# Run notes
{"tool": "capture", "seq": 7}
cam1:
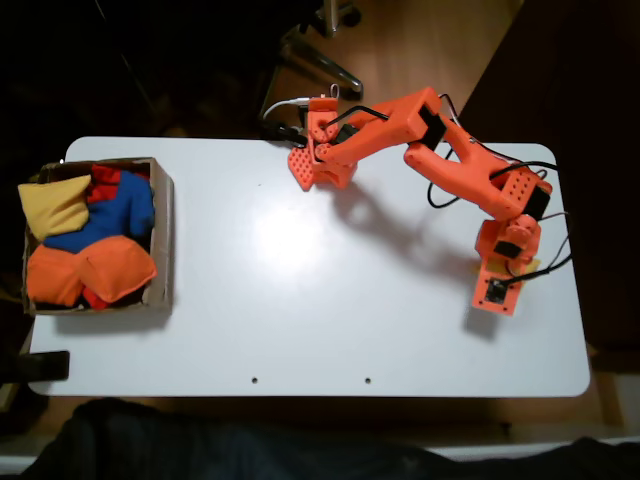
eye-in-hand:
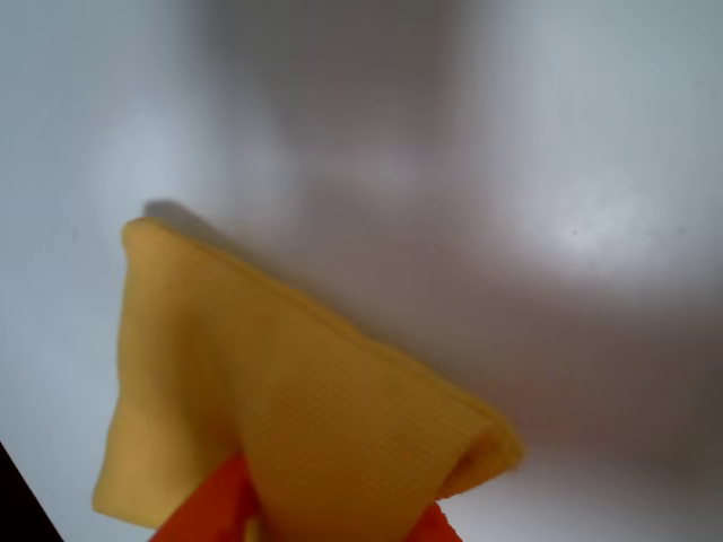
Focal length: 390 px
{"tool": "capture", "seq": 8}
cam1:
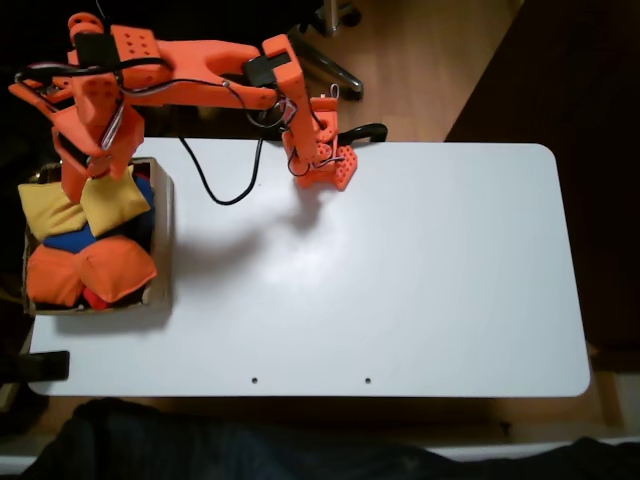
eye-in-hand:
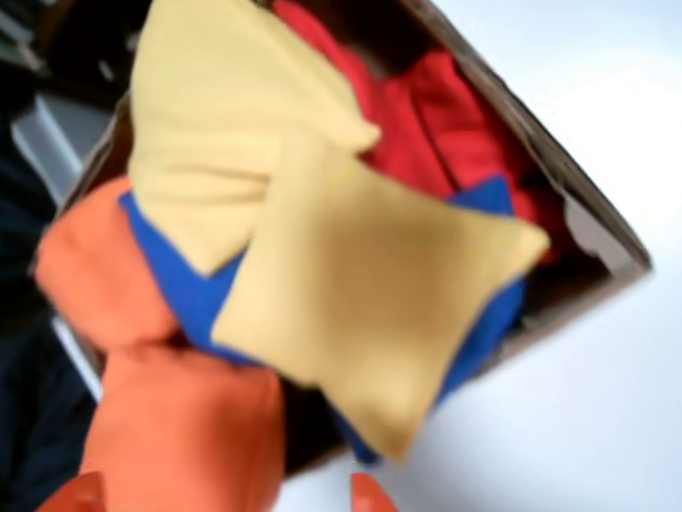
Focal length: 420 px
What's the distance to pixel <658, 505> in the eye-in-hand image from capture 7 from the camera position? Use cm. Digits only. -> 11.6
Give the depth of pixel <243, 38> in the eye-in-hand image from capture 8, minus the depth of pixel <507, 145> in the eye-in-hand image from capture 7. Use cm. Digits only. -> 4.6
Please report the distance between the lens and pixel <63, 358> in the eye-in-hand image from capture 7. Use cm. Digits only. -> 13.4
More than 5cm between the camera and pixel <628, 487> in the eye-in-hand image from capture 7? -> Yes.
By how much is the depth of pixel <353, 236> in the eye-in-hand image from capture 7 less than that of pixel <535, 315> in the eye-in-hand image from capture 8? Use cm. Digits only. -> 2.7
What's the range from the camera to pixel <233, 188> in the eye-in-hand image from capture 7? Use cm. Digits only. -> 10.2
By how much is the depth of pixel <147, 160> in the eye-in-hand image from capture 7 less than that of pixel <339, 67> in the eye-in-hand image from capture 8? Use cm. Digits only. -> 3.8
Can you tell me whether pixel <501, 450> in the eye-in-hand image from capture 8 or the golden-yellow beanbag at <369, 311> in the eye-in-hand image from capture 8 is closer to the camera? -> golden-yellow beanbag at <369, 311> in the eye-in-hand image from capture 8
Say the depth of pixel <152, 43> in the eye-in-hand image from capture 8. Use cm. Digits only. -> 14.2
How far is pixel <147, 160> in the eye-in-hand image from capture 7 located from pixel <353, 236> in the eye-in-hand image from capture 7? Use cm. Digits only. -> 5.7
